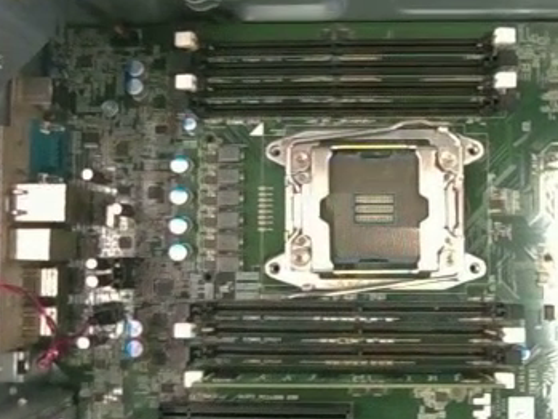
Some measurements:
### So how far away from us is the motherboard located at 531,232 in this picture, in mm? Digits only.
287

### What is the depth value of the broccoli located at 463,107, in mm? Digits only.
Broccoli not found

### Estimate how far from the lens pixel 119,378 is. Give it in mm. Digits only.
309

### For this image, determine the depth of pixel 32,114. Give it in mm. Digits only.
310

